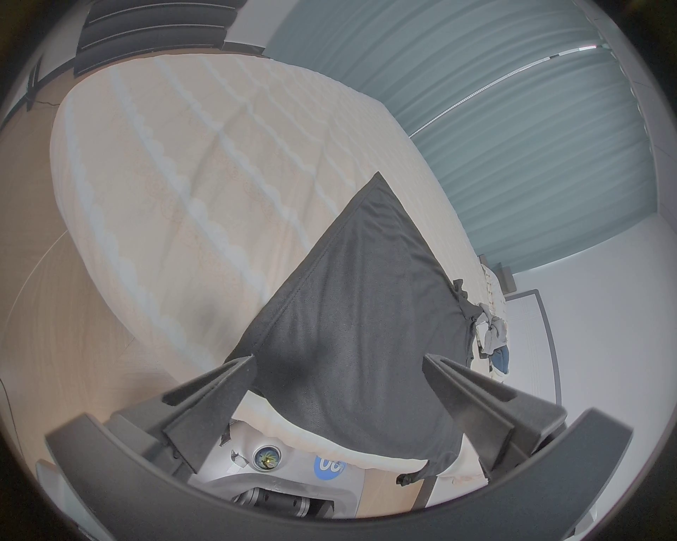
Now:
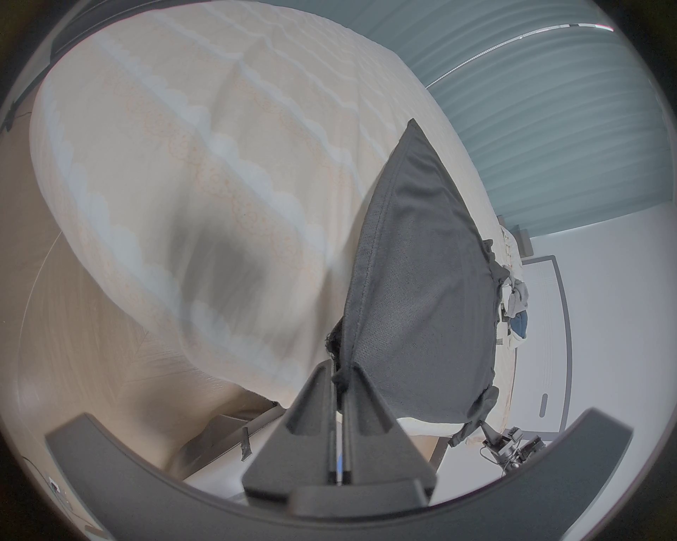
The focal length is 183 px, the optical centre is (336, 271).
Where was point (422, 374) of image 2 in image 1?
[359, 403]
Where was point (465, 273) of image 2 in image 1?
[420, 312]
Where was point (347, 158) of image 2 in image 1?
[296, 216]
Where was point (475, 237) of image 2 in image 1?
[441, 278]
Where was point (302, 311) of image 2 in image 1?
[239, 332]
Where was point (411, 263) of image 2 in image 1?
[348, 302]
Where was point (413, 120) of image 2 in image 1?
[378, 173]
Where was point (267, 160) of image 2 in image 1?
[227, 221]
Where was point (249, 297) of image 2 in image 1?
[202, 317]
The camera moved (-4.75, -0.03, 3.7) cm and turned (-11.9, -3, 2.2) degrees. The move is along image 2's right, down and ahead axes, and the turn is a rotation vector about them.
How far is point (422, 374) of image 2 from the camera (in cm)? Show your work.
Match in image 1: (359, 403)
Lens distortion: too large to triangulate
Estimated depth ≈ 15.9 cm
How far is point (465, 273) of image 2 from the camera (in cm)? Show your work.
Match in image 1: (420, 312)
Lens distortion: too large to triangulate
Estimated depth ≈ 26.5 cm
